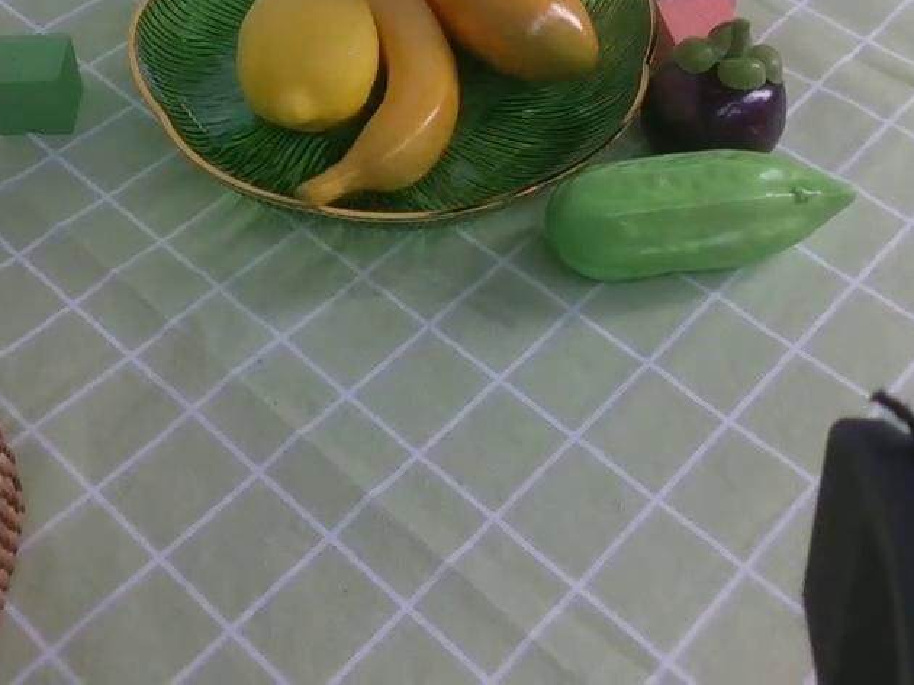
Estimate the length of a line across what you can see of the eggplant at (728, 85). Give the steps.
Physical size ≈ 5.9 cm
Endpoints: (648, 87), (783, 85)
Size in the image = √((783 - 648)² + (87 - 85)²) = 135 px
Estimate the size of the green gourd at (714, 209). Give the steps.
Physical size ≈ 13.5 cm
Endpoints: (545, 228), (855, 195)
Size in the image = √((855 - 545)² + (228 - 195)²) = 312 px
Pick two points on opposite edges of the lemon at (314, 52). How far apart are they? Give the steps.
Physical size ≈ 6.3 cm
Endpoints: (237, 52), (377, 52)
Size in the image = 377 - 237 = 140 px
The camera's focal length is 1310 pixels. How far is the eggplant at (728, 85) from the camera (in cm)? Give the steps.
Distance from the camera = focal length · physical size / size in the image = 1310 · 5.9 / 135 = 57.3 cm
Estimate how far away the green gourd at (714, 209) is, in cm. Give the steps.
Distance from the camera = focal length · physical size / size in the image = 1310 · 13.5 / 312 = 56.7 cm
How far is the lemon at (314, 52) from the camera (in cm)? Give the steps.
Distance from the camera = focal length · physical size / size in the image = 1310 · 6.3 / 140 = 59.0 cm
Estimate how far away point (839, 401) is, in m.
0.540
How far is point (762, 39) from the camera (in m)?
0.687
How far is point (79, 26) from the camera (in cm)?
69.5
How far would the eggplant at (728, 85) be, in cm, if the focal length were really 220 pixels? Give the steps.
Distance from the camera = focal length · physical size / size in the image = 220 · 5.9 / 135 = 9.6 cm
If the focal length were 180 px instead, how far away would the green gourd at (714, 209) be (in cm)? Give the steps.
Distance from the camera = focal length · physical size / size in the image = 180 · 13.5 / 312 = 7.8 cm
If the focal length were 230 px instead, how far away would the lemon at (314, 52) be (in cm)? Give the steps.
Distance from the camera = focal length · physical size / size in the image = 230 · 6.3 / 140 = 10.3 cm
